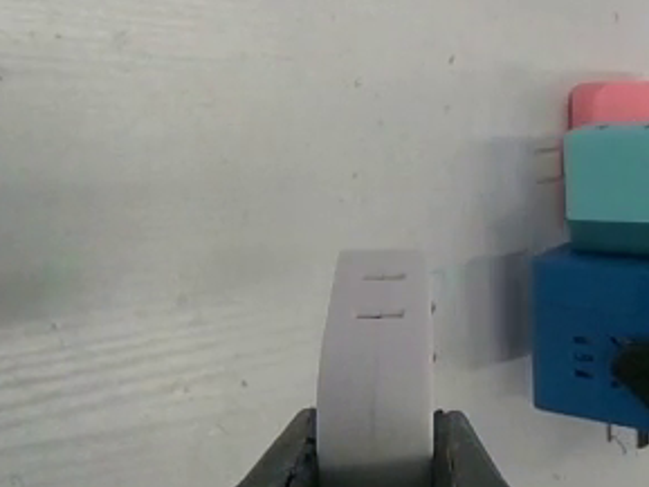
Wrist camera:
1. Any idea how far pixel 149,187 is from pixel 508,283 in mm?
about 158 millimeters
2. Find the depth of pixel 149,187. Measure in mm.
about 262 millimeters
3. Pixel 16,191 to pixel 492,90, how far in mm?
about 180 millimeters
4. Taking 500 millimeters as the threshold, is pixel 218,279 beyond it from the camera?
no
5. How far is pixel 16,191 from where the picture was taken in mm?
about 241 millimeters
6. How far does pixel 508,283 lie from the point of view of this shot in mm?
about 353 millimeters
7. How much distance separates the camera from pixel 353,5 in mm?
about 295 millimeters
